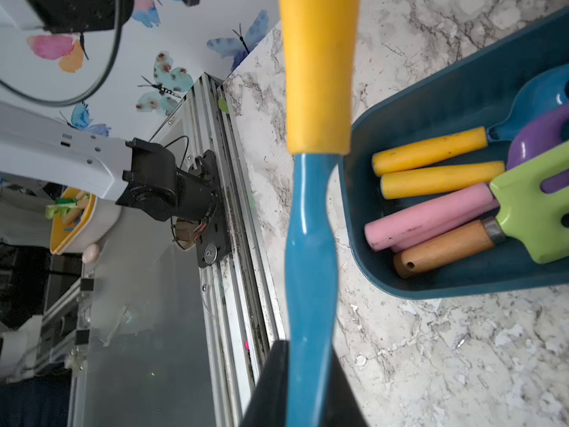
Pixel column 175, row 116 and pixel column 441, row 158: which one is nearer to the camera? pixel column 441, row 158
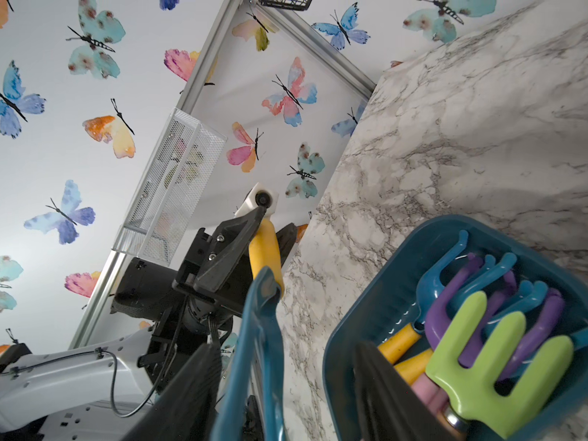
Pixel column 451, row 44 and pixel column 379, row 304: which one is nearer to the camera? pixel column 379, row 304
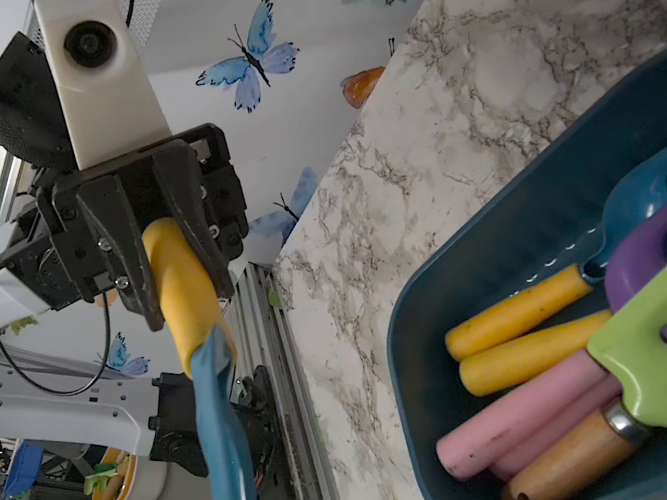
Pixel column 491, row 317 and pixel column 503, row 79: which one is nearer to the camera? pixel column 491, row 317
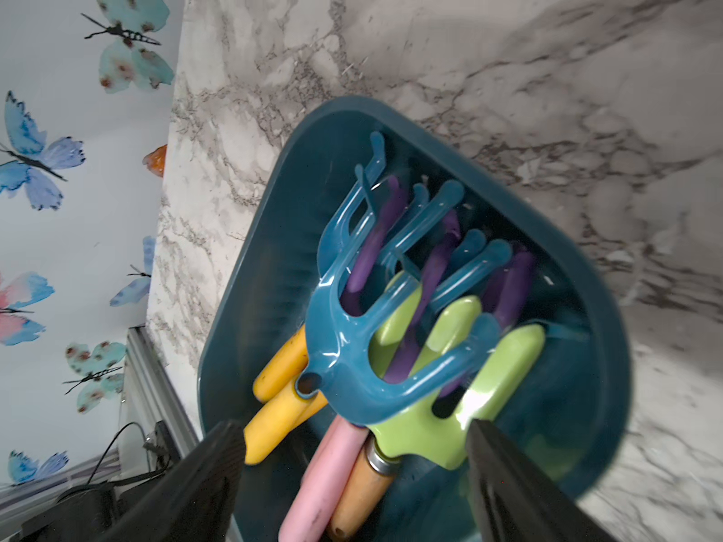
Pixel column 75, row 363 and pixel column 561, row 43: which one is nearer to the camera? pixel column 561, row 43
